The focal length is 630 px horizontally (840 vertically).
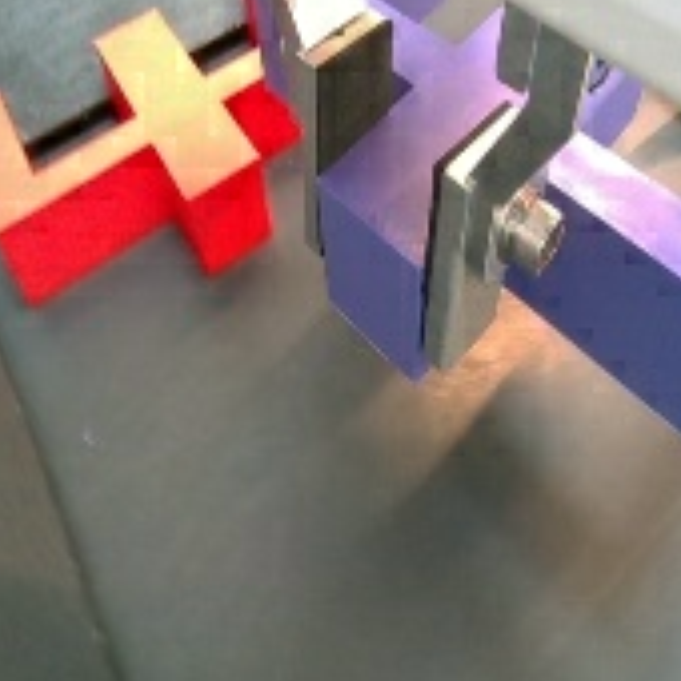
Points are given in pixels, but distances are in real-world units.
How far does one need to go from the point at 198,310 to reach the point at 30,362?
64 millimetres

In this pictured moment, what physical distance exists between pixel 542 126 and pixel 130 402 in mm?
166

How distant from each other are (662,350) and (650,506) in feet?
0.230

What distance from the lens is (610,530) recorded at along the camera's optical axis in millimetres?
187

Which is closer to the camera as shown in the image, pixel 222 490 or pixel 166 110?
pixel 222 490

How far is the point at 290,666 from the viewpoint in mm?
175

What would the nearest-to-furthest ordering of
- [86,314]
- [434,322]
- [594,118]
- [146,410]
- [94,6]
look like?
1. [434,322]
2. [594,118]
3. [146,410]
4. [86,314]
5. [94,6]

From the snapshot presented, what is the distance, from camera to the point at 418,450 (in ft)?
0.676

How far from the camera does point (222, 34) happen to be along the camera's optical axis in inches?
12.68

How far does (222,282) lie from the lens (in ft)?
0.819

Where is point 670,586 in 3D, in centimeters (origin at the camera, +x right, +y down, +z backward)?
(9.7, 5.4, -17.7)

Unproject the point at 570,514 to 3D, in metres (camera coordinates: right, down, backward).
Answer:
(0.072, 0.041, -0.191)

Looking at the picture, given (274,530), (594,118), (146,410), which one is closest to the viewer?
(594,118)

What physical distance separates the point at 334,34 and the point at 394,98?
0.033 meters

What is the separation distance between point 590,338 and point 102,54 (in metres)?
0.227

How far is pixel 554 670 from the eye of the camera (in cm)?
16.8

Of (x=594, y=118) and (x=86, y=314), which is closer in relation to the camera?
(x=594, y=118)

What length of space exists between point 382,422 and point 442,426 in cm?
2.0

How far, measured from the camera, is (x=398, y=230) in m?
0.137

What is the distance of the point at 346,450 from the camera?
0.683 ft

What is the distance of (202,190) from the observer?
0.759ft

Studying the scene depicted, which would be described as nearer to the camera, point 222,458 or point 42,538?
point 42,538

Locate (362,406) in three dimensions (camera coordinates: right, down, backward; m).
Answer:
(0.008, 0.017, -0.216)
